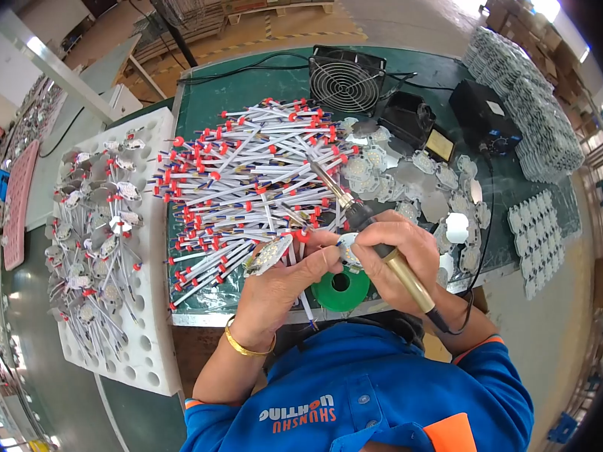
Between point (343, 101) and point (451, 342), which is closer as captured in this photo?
point (451, 342)

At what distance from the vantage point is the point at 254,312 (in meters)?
0.195

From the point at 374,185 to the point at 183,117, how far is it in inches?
16.11

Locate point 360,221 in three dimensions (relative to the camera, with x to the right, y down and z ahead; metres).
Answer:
(0.049, -0.003, 0.190)

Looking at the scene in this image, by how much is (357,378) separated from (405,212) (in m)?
0.255

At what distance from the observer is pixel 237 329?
0.665 ft

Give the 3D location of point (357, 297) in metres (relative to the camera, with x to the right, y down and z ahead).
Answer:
(0.066, 0.083, 0.257)

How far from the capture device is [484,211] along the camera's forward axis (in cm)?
33.6

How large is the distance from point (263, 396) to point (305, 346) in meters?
0.157

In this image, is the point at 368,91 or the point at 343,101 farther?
the point at 343,101

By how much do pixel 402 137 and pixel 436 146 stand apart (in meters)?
0.068

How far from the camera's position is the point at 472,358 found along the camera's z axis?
0.212 m

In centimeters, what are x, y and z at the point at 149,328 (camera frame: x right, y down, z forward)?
(-24.1, 16.5, 28.4)

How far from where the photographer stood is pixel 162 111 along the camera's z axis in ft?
1.245

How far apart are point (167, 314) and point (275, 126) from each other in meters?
0.352

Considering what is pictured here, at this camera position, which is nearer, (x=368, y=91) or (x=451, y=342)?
(x=451, y=342)

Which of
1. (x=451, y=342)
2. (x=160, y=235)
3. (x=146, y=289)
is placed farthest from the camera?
(x=160, y=235)

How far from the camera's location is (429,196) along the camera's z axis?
1.079ft

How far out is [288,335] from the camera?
446 mm

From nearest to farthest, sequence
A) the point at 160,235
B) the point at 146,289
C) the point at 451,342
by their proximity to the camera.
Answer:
the point at 451,342, the point at 146,289, the point at 160,235

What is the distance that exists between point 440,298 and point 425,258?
0.302 ft

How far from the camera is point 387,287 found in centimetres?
19.4

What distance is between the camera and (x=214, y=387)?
0.722ft
